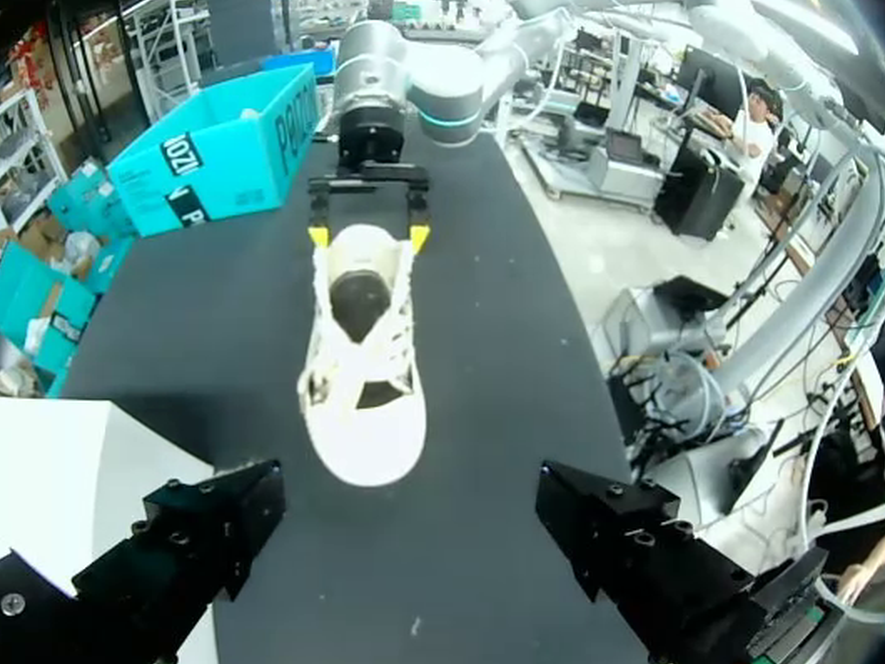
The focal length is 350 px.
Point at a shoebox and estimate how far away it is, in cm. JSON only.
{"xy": [222, 159], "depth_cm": 39.0}
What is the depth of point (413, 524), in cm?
25.3
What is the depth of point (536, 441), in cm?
29.3
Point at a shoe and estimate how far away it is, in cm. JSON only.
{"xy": [359, 384], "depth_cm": 25.0}
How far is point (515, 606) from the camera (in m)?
0.213
